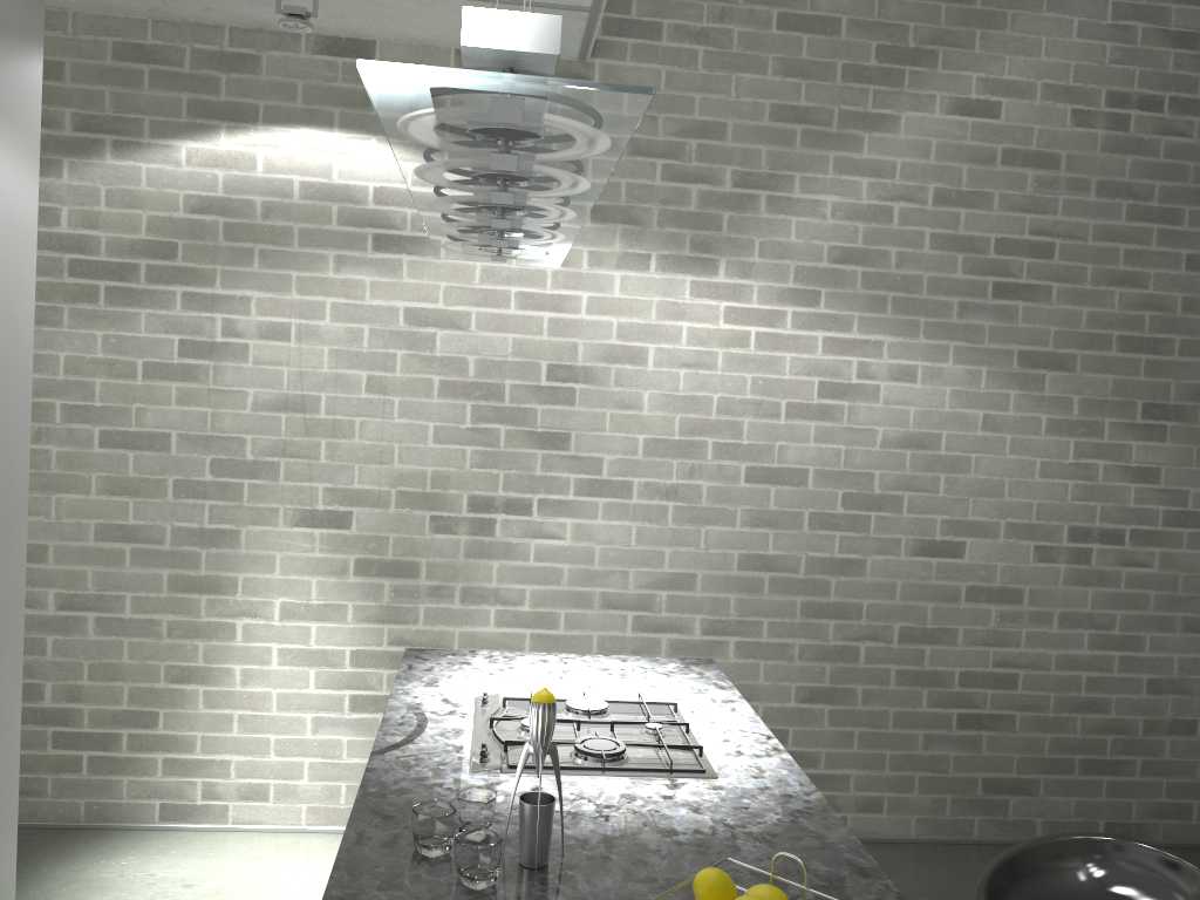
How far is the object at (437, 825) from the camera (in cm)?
170.1
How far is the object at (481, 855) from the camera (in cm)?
160.2
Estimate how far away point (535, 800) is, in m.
1.634
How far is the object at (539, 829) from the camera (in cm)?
167.7
